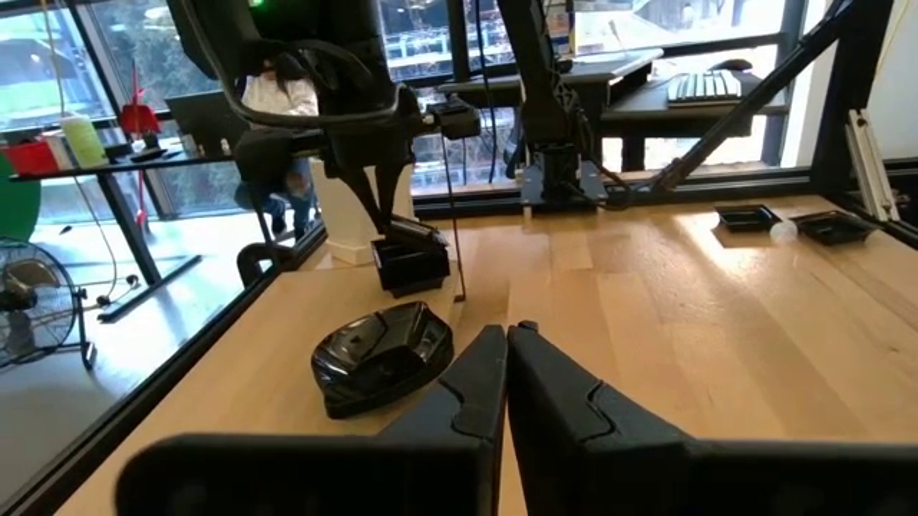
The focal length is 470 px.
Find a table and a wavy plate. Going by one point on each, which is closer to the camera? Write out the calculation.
Table: pixel (538, 294), depth ≈ 49.2 cm
Wavy plate: pixel (383, 356), depth ≈ 32.7 cm
Compare the depths: 32.7 < 49.2
Answer: wavy plate
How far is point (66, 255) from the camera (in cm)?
303.6
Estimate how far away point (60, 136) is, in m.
2.05
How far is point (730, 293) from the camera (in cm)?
45.0
